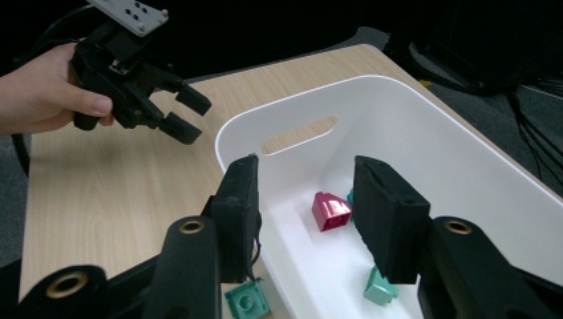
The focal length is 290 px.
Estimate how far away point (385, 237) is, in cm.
7.6
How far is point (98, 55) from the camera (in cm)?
27.1
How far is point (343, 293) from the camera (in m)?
0.28
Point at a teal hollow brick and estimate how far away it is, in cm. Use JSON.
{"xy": [380, 293], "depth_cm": 25.5}
